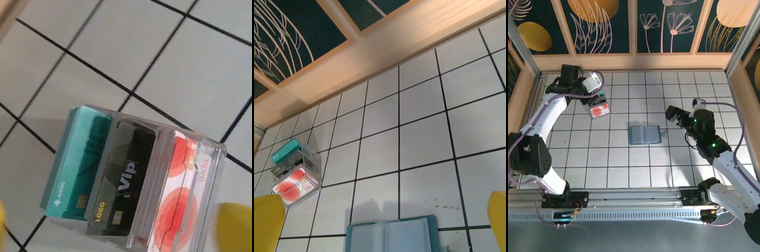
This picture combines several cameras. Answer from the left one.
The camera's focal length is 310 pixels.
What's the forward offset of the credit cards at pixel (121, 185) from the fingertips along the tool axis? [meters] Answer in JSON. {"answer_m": 0.123}
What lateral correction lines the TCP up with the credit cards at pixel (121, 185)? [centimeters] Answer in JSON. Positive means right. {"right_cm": 1.2}
